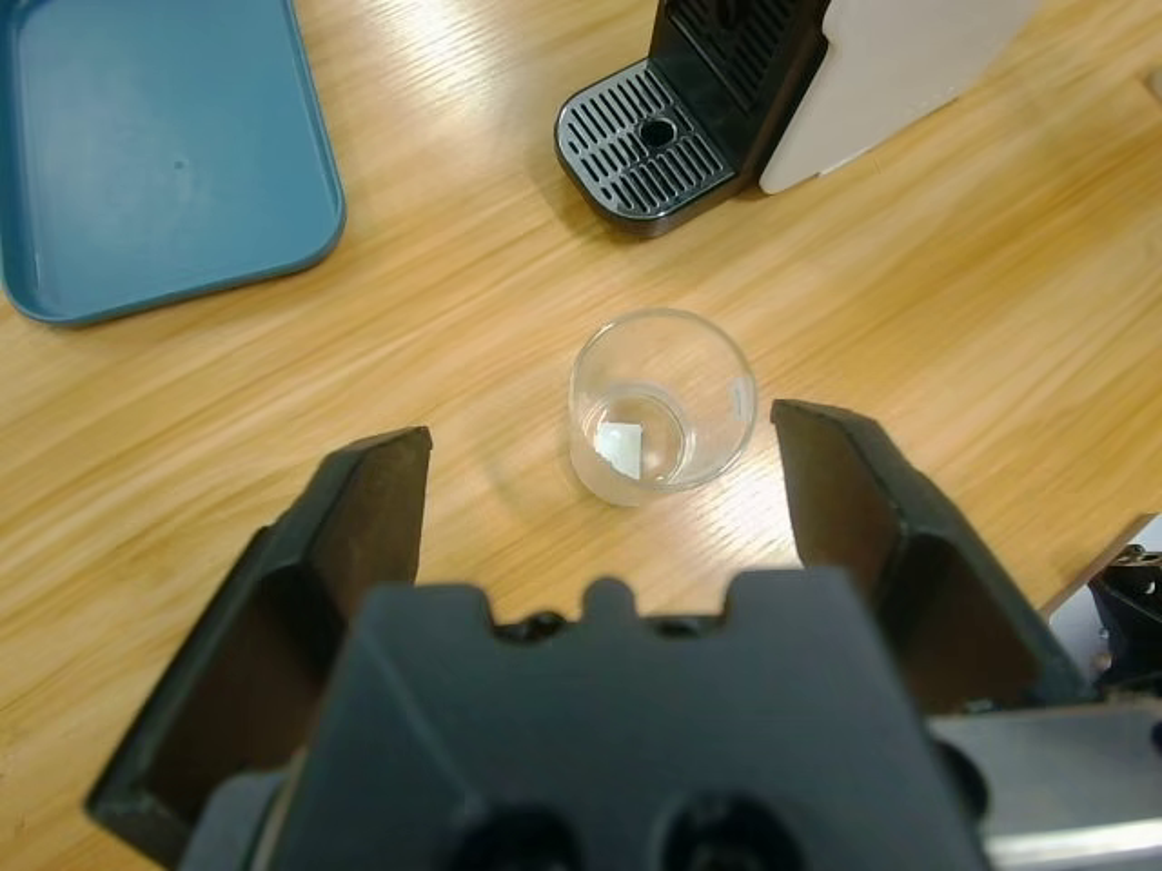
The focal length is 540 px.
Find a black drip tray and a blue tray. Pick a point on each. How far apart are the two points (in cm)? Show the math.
Black drip tray: at (636, 149), depth: about 28.4 cm
Blue tray: at (167, 162), depth: about 28.1 cm
Difference in the image plane: about 24.9 cm
Depth difference = 28.4 - 28.1 = 0.3 cm
Total distance = sqrt(difference in the image plane^2 + depth difference^2) = sqrt(24.9^2 + 0.3^2) = 24.9 cm
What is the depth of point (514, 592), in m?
0.262
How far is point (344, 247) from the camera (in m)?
0.283
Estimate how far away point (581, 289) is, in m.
0.292
